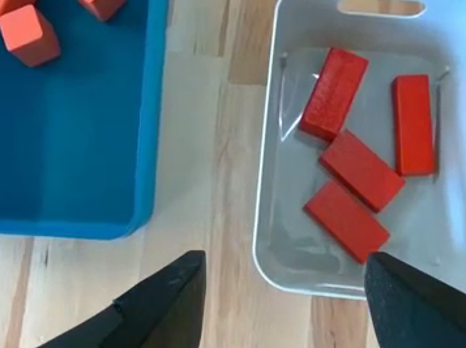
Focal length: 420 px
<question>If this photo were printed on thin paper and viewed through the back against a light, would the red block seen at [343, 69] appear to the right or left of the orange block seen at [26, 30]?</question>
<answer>left</answer>
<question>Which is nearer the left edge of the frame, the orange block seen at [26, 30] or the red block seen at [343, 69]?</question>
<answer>the orange block</answer>
